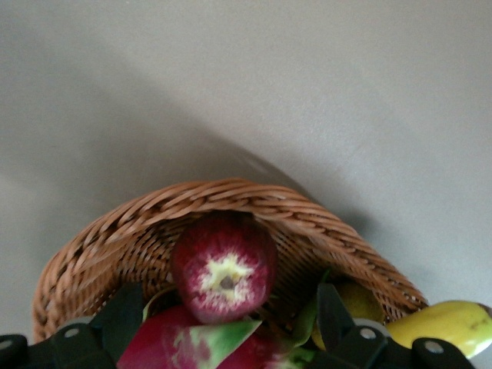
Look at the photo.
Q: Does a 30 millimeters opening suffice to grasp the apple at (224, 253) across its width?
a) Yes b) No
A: b)
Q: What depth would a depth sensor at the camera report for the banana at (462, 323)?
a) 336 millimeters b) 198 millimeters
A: b)
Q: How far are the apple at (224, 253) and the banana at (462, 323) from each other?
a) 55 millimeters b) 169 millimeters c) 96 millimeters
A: b)
